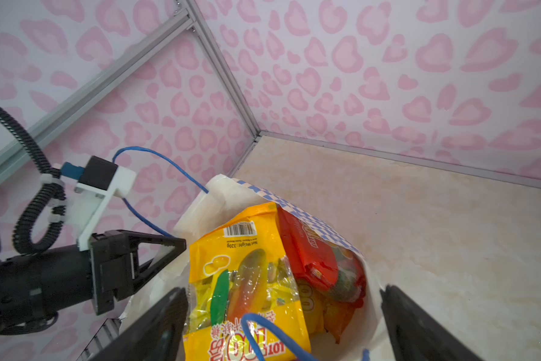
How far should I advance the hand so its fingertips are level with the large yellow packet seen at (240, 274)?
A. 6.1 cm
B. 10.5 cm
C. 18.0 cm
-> B
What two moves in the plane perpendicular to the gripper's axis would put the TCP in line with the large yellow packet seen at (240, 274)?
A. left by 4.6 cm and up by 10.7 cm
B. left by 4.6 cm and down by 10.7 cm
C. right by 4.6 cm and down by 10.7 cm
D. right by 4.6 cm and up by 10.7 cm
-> B
